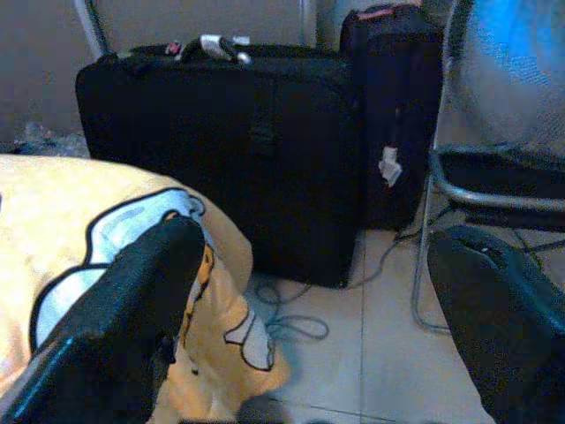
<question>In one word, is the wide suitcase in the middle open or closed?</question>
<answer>Closed</answer>
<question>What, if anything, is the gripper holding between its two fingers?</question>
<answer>Nothing</answer>
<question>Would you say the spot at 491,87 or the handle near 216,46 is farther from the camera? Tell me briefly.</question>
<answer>The handle near 216,46.</answer>
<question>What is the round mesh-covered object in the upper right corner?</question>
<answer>Looks like a fan</answer>
